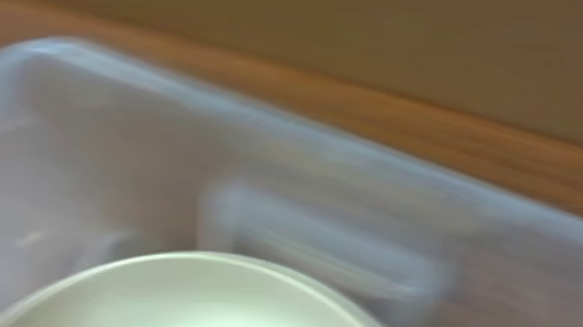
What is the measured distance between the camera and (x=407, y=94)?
0.360m

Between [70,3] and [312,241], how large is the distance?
314 mm

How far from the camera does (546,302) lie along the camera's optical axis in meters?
0.280

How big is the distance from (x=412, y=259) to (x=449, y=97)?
0.197 meters

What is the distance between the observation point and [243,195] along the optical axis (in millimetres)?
193

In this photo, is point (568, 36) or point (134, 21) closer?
point (568, 36)

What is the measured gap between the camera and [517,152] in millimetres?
342

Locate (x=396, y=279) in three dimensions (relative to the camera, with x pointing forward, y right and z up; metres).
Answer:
(0.188, 0.039, -0.044)

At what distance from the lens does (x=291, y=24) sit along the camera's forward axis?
33.7 cm

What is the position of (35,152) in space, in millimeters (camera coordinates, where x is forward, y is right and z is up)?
(312, -173, 7)

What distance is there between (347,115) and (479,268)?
134 mm

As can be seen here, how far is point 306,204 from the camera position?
0.184 metres

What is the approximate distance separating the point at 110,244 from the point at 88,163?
64 mm

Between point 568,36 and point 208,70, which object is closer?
point 568,36

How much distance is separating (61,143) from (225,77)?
0.414 ft

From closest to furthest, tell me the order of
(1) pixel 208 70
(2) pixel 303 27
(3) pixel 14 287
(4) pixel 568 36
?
(3) pixel 14 287
(4) pixel 568 36
(2) pixel 303 27
(1) pixel 208 70

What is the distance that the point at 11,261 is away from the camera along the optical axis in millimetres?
269

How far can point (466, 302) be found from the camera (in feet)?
0.883

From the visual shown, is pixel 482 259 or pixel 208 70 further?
pixel 208 70

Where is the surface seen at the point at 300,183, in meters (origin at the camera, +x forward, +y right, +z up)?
(0.180, 0.003, -0.007)

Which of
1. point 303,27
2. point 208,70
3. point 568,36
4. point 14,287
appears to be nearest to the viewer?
point 14,287

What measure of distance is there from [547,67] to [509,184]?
0.242 ft

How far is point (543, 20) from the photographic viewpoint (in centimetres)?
28.4
